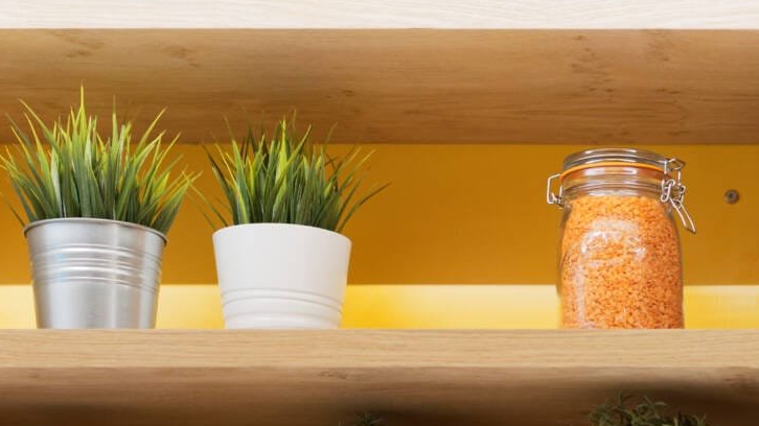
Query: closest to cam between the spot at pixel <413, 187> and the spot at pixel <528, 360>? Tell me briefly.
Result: the spot at pixel <528, 360>
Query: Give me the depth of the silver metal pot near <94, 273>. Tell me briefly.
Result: The silver metal pot near <94, 273> sits about 5.5ft away.
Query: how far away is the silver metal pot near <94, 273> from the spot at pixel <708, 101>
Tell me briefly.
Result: Approximately 1.7ft.
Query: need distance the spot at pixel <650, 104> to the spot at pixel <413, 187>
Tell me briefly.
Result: Estimated: 0.7ft.
